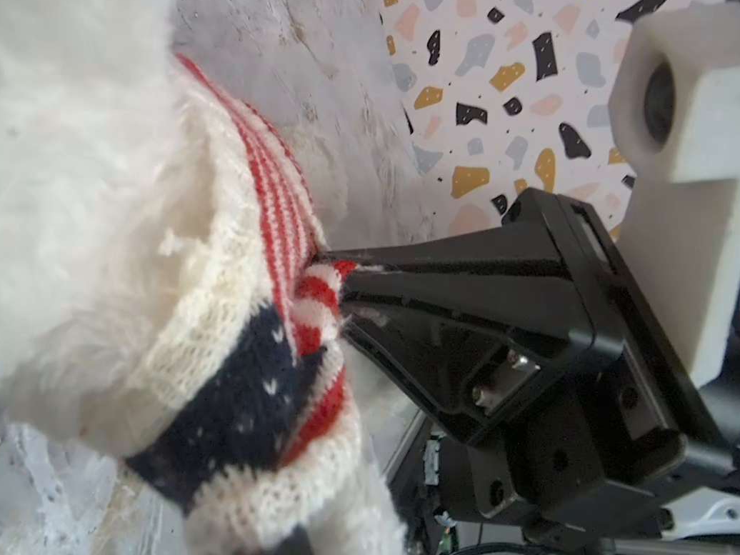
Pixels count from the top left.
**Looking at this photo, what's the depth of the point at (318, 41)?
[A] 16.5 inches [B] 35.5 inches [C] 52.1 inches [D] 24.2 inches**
A

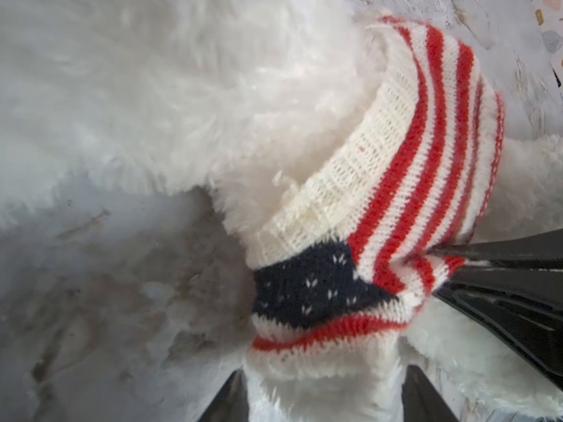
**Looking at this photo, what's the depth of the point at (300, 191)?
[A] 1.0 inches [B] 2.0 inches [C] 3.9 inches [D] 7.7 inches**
C

